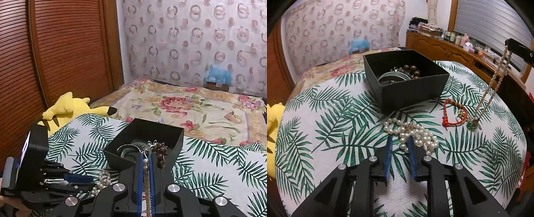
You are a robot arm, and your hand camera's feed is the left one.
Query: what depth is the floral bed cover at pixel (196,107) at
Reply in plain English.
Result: About 1081 mm.
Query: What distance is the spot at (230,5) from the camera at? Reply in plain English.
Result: 1272 mm, roughly.
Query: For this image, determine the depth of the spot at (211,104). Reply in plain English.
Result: 1094 mm from the camera.
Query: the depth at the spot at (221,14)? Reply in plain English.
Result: Maybe 1400 mm.
